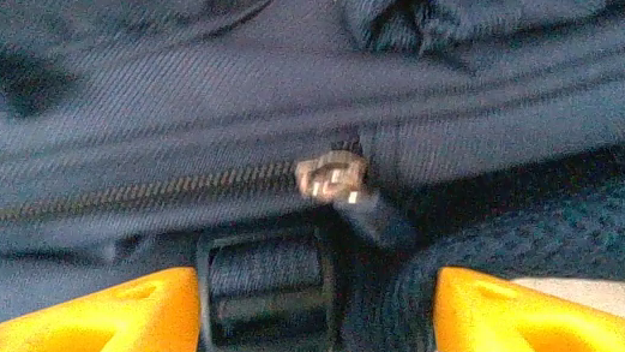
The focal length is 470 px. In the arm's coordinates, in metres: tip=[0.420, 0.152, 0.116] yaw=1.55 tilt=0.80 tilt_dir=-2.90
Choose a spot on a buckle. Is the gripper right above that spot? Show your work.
Buckle: at (265, 284)
Spot straight below the gripper: (326, 292)
Error right in the picture: about -0.012 m
Error up in the picture: about 0.002 m
Picture right, in the arm's axes = (cos(yaw), sin(yaw)) = (cos(1.55), sin(1.55)) = (0.021, 1.000)
Picture up, in the arm's axes = (-sin(yaw), cos(yaw)) = (-1.000, 0.021)
Move = error right * picture right + error up * picture up = -0.012 * (0.021, 1.000) + 0.002 * (-1.000, 0.021) = (-0.002, -0.012) m
Target = tip + move = (0.420, 0.152) + (-0.002, -0.012) = (0.418, 0.140) m
Distance to move = sqrt((-0.002)^2 + (-0.012)^2) = 0.012 m
Lined up (within 0.02 m)? 0.012 < 0.02, so yes
